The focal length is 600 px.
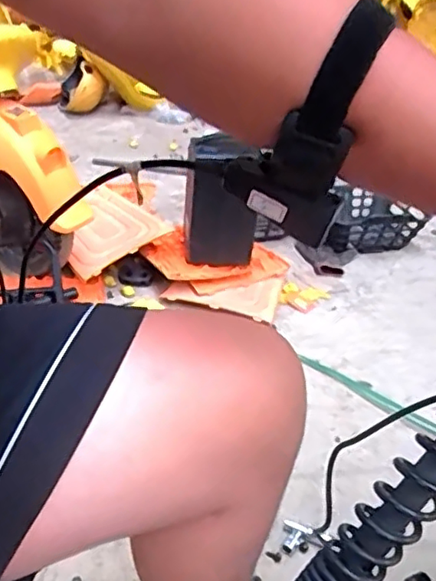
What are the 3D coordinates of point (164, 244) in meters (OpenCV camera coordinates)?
(-0.135, -0.111, 1.507)

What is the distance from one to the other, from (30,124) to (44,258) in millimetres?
268

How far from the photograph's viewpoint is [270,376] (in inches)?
16.24

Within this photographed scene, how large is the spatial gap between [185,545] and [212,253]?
3.401 ft

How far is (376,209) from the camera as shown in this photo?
1.77 metres

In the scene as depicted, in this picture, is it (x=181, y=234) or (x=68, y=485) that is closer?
(x=68, y=485)

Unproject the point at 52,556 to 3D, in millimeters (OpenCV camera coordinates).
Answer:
(-110, 177, 376)

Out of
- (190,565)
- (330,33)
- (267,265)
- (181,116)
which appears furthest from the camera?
(181,116)

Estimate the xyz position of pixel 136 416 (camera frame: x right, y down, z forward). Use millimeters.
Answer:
(-52, 80, 373)

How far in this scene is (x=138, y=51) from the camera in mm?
313

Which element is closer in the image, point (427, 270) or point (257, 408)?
point (257, 408)

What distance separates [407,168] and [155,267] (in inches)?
45.32

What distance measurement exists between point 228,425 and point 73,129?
2133mm

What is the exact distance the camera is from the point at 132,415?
373mm

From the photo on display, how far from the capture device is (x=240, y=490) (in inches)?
16.83

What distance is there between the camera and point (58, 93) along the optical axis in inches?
100.47

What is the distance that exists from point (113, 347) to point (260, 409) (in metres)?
0.11

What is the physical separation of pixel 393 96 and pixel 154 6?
121 millimetres

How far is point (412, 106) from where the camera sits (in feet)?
0.99

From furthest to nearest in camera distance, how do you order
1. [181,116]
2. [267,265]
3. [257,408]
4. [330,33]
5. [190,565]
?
[181,116] → [267,265] → [190,565] → [257,408] → [330,33]

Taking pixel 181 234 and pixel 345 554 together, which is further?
pixel 181 234

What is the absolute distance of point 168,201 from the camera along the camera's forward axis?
6.183 ft

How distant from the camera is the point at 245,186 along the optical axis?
0.37 metres
